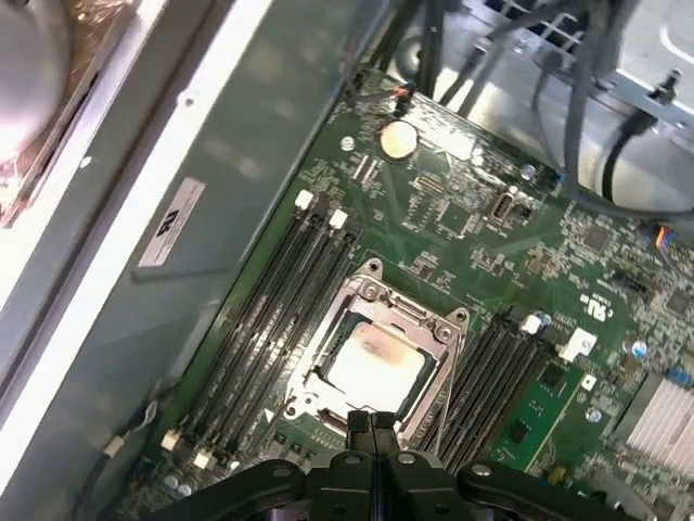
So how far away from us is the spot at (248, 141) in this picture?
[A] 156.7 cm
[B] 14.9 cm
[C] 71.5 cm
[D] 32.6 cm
[B]
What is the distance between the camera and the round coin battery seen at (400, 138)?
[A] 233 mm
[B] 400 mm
[A]
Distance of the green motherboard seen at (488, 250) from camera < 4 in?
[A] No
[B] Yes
[A]
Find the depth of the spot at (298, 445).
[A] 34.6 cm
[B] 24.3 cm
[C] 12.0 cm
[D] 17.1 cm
[B]
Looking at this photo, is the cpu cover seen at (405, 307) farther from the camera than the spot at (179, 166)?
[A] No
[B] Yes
[B]
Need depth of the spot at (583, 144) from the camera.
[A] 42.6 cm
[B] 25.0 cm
[B]
